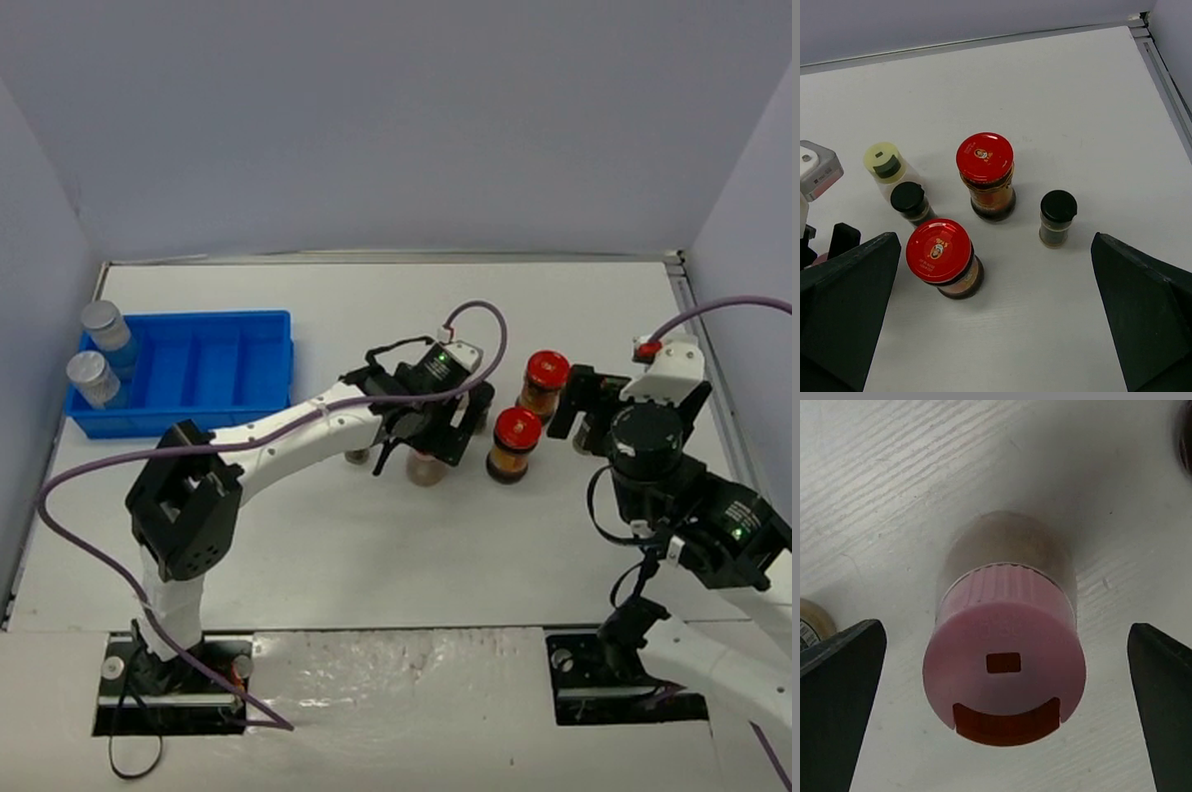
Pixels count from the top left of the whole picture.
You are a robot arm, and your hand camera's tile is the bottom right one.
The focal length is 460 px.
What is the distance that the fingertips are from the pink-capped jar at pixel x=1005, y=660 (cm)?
The gap is 2.4 centimetres.
